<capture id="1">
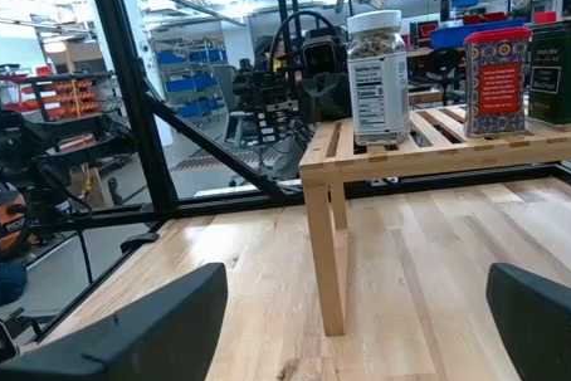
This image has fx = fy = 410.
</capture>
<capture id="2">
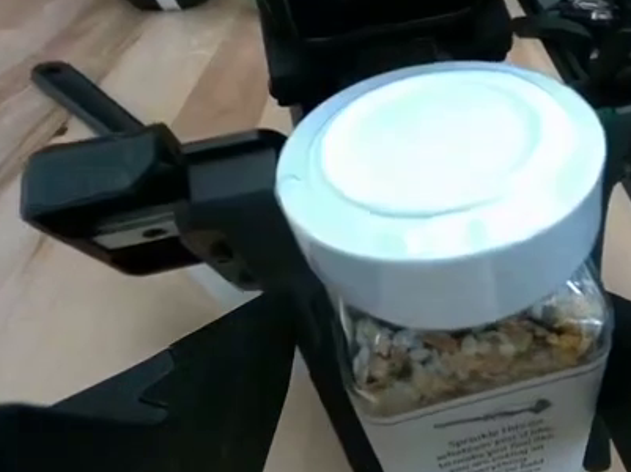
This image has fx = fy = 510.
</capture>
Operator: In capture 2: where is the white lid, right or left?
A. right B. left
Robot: A
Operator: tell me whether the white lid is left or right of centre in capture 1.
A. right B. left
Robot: A
